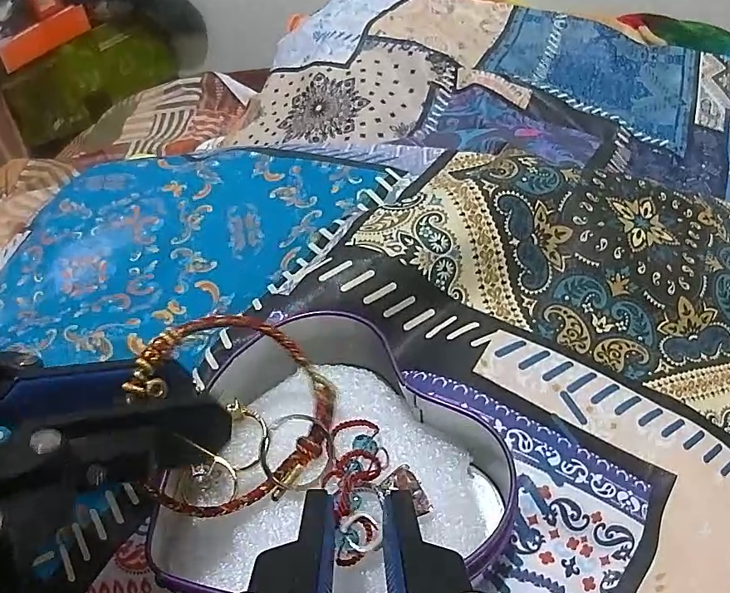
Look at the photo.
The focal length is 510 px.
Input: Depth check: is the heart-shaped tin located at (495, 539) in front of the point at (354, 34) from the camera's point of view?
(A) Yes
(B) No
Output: (A) Yes
